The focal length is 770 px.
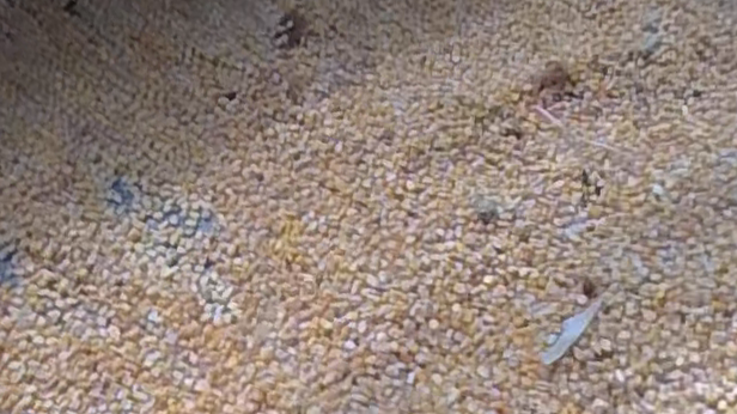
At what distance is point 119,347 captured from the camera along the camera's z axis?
0.62 m

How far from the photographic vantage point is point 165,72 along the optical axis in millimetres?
812

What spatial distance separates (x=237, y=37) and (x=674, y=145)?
450mm

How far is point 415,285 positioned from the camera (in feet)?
2.00

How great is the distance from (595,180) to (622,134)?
3.04 inches

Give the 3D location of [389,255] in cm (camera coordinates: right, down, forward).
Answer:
(1.7, 3.9, 62.9)

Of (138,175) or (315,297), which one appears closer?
(315,297)

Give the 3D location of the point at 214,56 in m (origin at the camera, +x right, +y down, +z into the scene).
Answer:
(-0.159, -0.156, 0.803)

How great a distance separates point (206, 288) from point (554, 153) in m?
0.34

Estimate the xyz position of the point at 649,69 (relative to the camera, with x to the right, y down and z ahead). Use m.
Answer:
(0.288, -0.140, 0.794)

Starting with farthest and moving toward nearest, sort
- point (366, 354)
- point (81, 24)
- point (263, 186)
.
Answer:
point (81, 24) > point (263, 186) > point (366, 354)

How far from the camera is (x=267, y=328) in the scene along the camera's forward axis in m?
0.62

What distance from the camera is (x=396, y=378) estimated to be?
1.846ft

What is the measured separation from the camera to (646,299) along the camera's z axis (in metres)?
0.60

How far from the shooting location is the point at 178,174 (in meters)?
0.73

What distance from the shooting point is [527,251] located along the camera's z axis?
63.7 cm

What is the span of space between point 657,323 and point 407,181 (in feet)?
0.77

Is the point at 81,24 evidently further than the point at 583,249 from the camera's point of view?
Yes

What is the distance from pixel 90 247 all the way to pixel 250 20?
11.82 inches

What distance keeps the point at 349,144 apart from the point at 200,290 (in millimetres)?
187

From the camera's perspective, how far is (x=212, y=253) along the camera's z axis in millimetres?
672

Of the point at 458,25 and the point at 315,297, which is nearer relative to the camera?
the point at 315,297

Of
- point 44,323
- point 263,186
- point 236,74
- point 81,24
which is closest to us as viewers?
point 44,323
